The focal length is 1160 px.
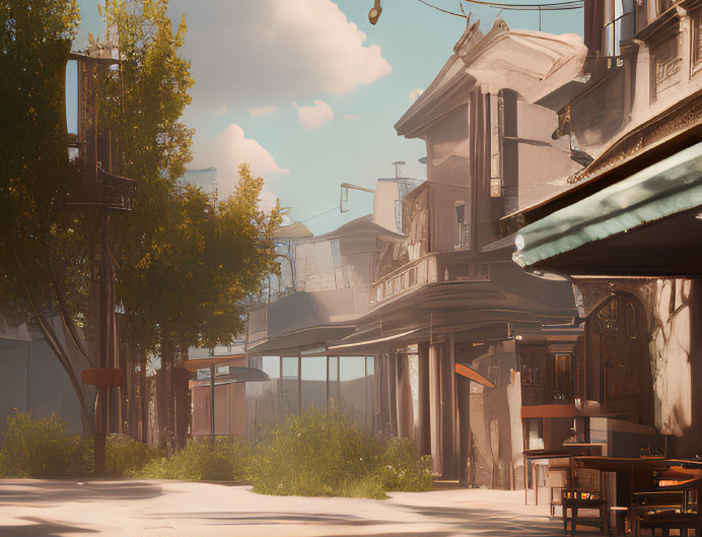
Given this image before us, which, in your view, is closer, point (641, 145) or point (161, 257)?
point (641, 145)

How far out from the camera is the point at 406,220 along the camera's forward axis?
103 feet

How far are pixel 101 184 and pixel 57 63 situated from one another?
2282 millimetres

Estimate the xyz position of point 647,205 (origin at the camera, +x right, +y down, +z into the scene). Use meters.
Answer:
(2.45, -0.52, 9.44)

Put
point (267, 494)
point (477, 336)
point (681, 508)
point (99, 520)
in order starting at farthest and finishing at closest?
point (477, 336)
point (267, 494)
point (99, 520)
point (681, 508)

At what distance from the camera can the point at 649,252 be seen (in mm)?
12942

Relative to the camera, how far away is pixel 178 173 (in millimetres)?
27195

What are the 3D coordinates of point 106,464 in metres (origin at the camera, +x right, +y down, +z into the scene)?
(-4.70, 3.82, 23.26)

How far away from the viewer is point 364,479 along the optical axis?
18513mm

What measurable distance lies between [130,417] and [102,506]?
12047 millimetres

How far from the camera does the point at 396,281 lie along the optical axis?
29529 millimetres

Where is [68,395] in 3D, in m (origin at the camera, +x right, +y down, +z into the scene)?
(-9.56, 4.38, 41.33)

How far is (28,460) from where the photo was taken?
2396cm

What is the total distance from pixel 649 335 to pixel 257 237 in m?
15.5

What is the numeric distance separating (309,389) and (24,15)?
3191 centimetres

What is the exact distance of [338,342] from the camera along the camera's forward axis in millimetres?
30486

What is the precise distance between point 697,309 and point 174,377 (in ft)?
56.8

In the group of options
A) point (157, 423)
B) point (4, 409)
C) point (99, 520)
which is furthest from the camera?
point (4, 409)

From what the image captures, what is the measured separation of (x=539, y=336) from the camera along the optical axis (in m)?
20.3

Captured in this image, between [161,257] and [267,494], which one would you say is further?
[161,257]

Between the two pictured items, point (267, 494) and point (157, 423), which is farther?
point (157, 423)

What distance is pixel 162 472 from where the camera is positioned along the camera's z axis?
2323 cm

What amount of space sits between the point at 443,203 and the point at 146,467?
1039cm
